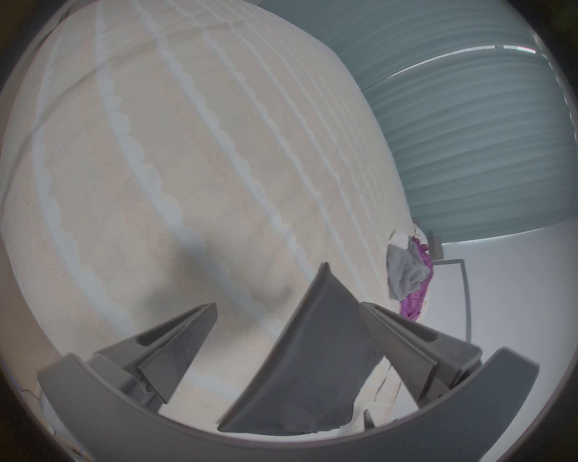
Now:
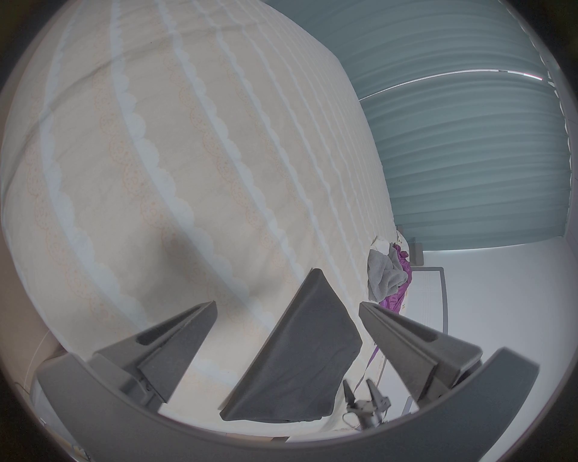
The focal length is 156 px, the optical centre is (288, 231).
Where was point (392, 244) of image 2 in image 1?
[411, 238]
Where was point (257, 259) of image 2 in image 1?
[260, 258]
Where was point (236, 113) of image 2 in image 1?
[228, 104]
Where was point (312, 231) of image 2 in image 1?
[322, 226]
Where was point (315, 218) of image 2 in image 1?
[325, 211]
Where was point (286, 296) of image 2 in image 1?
[296, 299]
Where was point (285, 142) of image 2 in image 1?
[286, 131]
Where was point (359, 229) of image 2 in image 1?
[375, 223]
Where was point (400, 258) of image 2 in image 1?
[420, 252]
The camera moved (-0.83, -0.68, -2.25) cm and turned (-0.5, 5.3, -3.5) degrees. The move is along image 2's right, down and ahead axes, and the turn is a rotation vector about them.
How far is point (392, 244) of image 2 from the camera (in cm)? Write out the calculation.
Match in image 1: (411, 238)
Lens distortion: too large to triangulate
Estimated depth ≈ 58.8 cm
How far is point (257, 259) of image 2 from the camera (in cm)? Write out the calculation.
Match in image 1: (260, 258)
Lens distortion: small
Corrected for the turn = (260, 258) rotated by (0.5, -5.3, 3.5) degrees = (243, 255)
Shift in x = 243 - 257 = -14 px
Pixels from centre = 243 - 288 = -45 px
Depth = (focal length · move right - pixels from centre · move ahead) / shift = (156 · (-0.83) - (-45) · (-2.25)) / (-14) = (-129.48 - 101.25) / (-14) = -230.73 / (-14) = 16.5 cm
